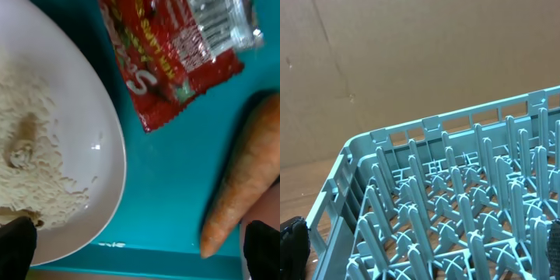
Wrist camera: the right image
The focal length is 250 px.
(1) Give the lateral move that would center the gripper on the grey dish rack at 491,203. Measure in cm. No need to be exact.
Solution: 9 cm to the right
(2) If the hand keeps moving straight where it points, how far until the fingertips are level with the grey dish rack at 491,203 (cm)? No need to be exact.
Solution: About 20 cm
